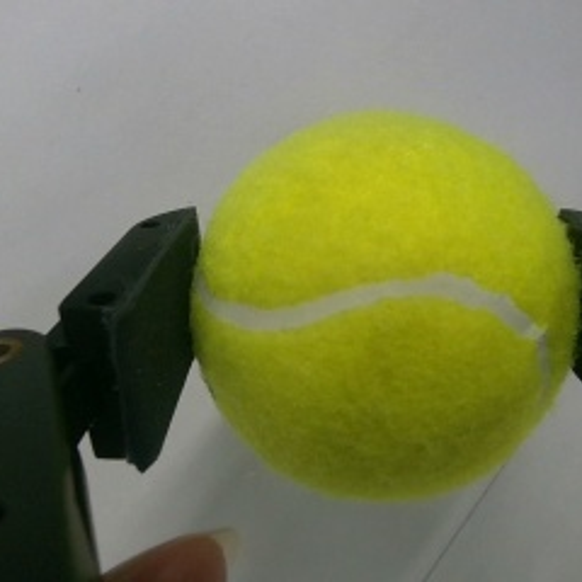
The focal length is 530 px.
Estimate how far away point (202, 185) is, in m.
0.173
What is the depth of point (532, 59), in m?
0.207
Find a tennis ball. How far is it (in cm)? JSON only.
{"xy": [386, 287], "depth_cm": 7.9}
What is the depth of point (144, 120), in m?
0.178
